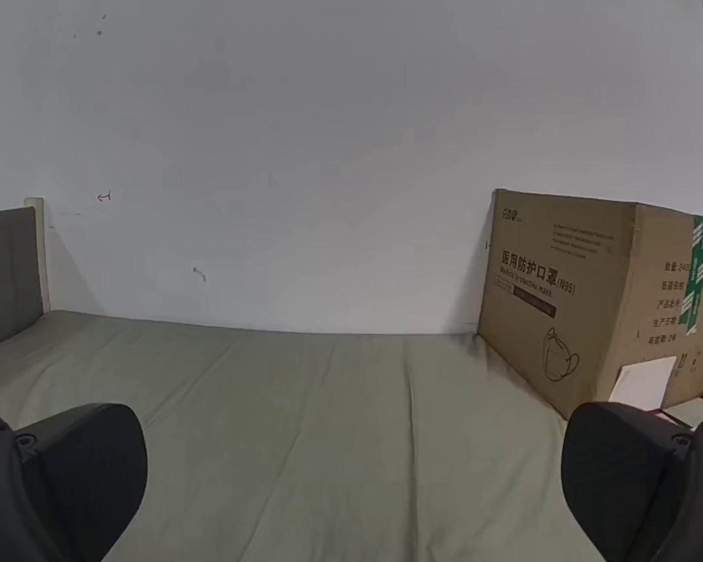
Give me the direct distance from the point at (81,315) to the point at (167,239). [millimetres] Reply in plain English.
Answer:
In the real scene, the point at (81,315) and the point at (167,239) are separated by 417 millimeters, point to point.
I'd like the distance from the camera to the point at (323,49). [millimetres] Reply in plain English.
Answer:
From where the picture was taken, the point at (323,49) is about 945 millimeters away.
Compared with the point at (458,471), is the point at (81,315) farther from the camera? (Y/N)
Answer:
Y
